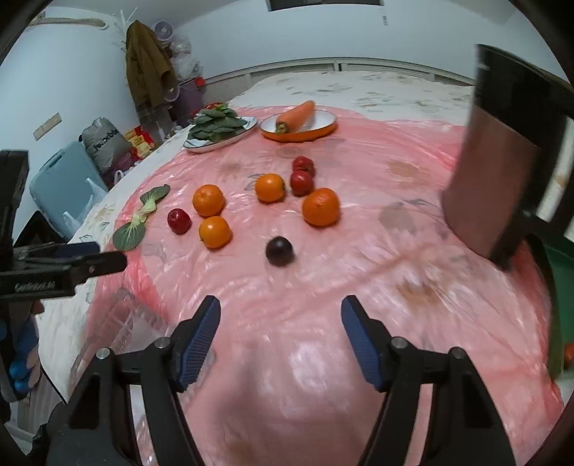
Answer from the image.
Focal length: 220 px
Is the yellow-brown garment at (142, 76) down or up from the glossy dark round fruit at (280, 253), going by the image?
up

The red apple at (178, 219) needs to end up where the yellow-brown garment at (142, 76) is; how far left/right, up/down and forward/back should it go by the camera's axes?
left 91.5cm, up 121.7cm and forward 80.1cm

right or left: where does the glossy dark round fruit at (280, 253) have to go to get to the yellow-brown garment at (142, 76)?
left

